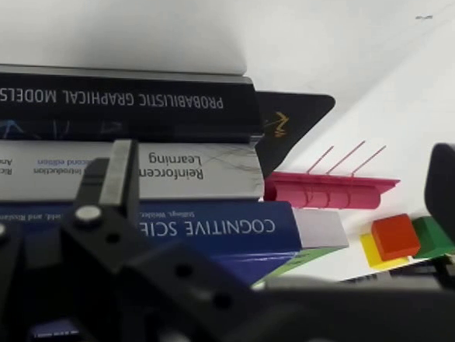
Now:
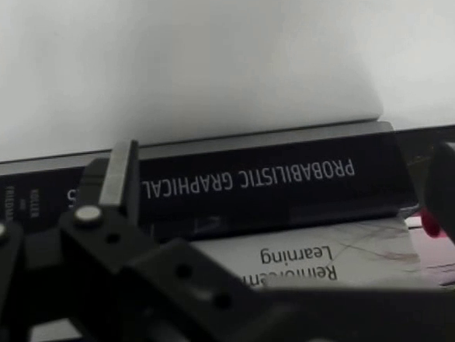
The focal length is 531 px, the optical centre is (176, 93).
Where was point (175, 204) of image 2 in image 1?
[88, 110]
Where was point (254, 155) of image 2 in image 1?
[151, 84]
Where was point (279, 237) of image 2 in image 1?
[164, 146]
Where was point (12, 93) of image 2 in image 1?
out of view
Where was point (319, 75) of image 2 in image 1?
[209, 22]
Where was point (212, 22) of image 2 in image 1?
out of view
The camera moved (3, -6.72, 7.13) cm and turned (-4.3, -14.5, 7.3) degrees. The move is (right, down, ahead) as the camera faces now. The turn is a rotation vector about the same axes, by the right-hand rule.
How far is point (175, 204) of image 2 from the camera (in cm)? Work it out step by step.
Same point in image 1: (88, 110)
Lens distortion: small
With the camera's turn undone = (88, 110) rotated by (4.3, 14.5, -7.3) degrees = (223, 72)
Shift in y = 72 − 204 = -132 px
Pixels from centre = 72 − 93 = -21 px
Depth = (focal length × move down − pixels from centre × move ahead) / shift = (531 × (-6.72) − (-21) × 7.13) / (-132) = (-3568.32 − (-149.73)) / (-132) = -3418.59 / (-132) = 25.9 cm
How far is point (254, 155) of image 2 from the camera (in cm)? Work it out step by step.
Same point in image 1: (151, 84)
Lens distortion: small
With the camera's turn undone = (151, 84) rotated by (4.3, 14.5, -7.3) degrees = (283, 38)
Shift in y = 38 − 155 = -117 px
Pixels from centre = 38 − 93 = -55 px
Depth = (focal length × move down − pixels from centre × move ahead) / shift = (531 × (-6.72) − (-55) × 7.13) / (-117) = (-3568.32 − (-392.15)) / (-117) = -3176.17 / (-117) = 27.1 cm
